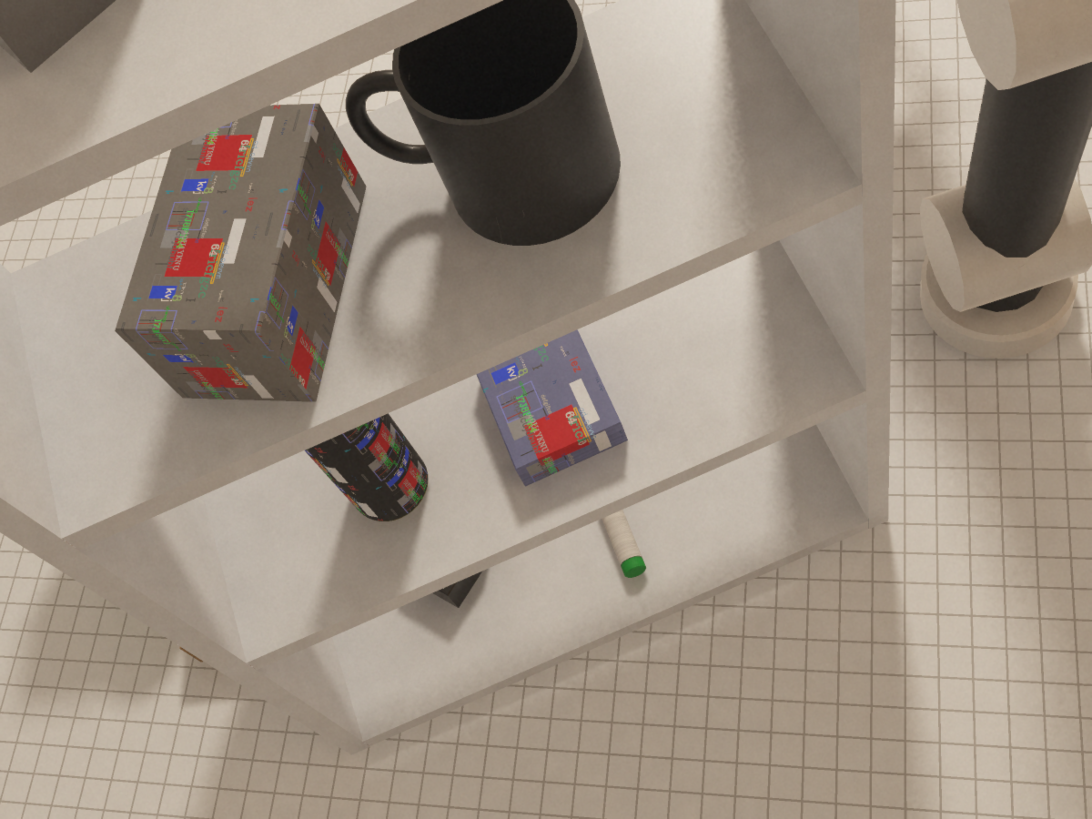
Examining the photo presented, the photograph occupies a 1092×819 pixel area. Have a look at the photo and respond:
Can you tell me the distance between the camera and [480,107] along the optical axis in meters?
0.702

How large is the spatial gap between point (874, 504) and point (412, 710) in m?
0.389

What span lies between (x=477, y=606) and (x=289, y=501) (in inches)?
9.12

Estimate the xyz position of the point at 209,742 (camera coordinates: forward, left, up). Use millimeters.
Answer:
(1090, 273, -270)

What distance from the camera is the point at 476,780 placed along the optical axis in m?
1.028

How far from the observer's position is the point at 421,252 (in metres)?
0.689

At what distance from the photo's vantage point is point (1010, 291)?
1019mm

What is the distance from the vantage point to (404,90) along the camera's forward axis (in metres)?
0.610

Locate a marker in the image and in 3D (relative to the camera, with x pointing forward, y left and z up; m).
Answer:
[624,544], at (1.050, -0.061, -0.106)

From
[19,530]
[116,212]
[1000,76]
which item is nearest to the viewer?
[19,530]

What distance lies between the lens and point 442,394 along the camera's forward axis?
35.77 inches

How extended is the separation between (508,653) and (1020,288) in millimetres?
482

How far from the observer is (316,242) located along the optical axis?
2.153 ft

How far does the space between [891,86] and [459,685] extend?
61.8 cm

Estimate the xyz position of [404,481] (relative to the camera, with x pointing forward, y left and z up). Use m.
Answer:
(0.842, 0.089, -0.045)

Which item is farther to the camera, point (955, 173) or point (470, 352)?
point (955, 173)

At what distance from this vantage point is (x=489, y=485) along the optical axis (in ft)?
2.855

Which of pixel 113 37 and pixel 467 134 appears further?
pixel 467 134
